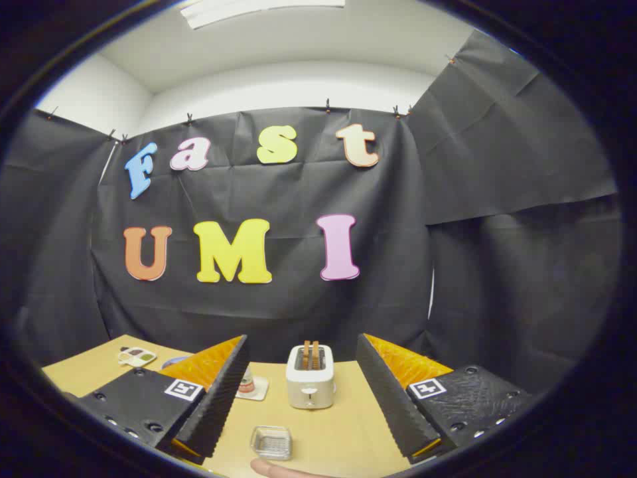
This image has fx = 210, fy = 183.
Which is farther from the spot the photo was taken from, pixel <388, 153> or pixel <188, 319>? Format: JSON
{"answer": "pixel <388, 153>"}
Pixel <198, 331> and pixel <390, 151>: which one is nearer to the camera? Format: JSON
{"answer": "pixel <198, 331>"}
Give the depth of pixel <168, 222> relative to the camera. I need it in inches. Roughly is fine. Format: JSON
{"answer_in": 33}
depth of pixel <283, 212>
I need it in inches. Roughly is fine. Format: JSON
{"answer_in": 35}
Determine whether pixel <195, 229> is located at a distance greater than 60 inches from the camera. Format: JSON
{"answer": false}
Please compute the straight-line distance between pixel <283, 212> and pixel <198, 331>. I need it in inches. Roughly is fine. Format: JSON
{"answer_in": 29}
